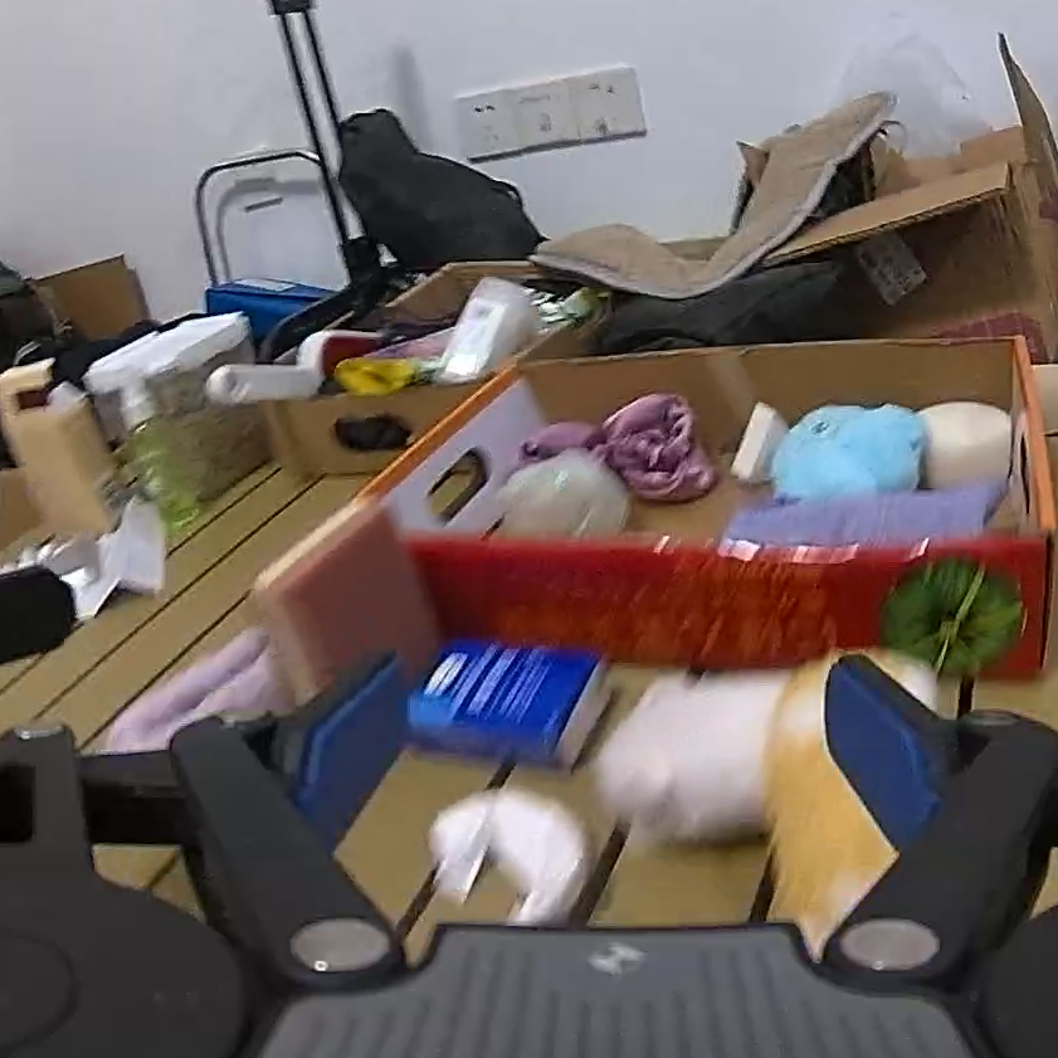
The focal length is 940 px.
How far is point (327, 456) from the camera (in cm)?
68.0
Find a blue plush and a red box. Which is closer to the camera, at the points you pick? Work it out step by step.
Blue plush: pixel (838, 447), depth ≈ 48.0 cm
Red box: pixel (656, 595), depth ≈ 37.8 cm
Compare the depths: 37.8 < 48.0
Closer: red box
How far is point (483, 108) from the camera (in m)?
1.163
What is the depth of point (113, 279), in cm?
146.4
